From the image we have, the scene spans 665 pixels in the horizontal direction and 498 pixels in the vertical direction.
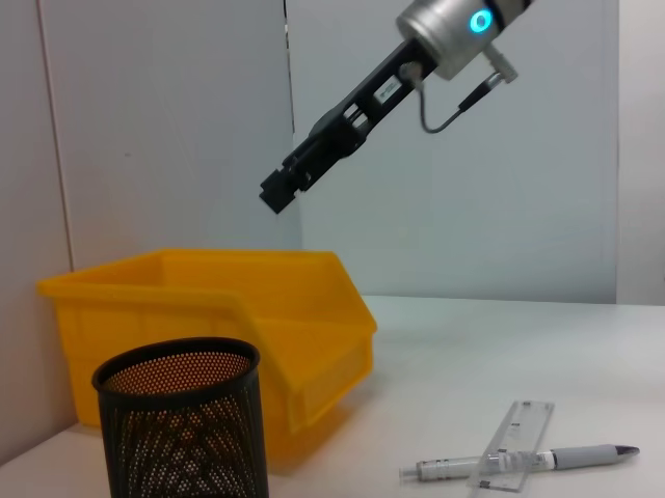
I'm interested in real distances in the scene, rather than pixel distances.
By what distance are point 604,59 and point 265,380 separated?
559 millimetres

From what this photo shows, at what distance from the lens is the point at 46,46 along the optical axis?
490mm

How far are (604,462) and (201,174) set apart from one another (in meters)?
0.46

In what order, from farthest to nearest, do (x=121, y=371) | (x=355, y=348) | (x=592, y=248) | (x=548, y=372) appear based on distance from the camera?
(x=592, y=248), (x=548, y=372), (x=355, y=348), (x=121, y=371)

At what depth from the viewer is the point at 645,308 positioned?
2.337ft

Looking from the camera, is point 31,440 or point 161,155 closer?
point 31,440

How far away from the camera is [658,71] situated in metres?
1.94

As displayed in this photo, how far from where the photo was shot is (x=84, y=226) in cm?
52.5

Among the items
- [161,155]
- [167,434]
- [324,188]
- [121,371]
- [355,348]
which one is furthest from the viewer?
[324,188]

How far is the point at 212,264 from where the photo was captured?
1.835 feet

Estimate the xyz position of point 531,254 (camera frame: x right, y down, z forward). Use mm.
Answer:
(251, 4, 773)

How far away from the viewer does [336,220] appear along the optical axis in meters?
0.86

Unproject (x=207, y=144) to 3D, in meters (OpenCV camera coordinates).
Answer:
(-0.126, -0.115, 0.679)

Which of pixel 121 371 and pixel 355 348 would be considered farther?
pixel 355 348

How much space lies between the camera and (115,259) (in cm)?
55.6

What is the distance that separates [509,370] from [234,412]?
327mm

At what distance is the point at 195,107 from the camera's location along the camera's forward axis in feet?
2.17

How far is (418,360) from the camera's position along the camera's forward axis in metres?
0.60

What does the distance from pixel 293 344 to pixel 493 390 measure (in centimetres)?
16.7

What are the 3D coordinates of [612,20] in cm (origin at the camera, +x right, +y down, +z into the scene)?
(31.9, -25.8, 70.9)

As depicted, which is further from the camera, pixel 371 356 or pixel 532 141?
pixel 532 141

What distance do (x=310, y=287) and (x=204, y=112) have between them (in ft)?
0.87

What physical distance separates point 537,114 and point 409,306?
27.4 centimetres
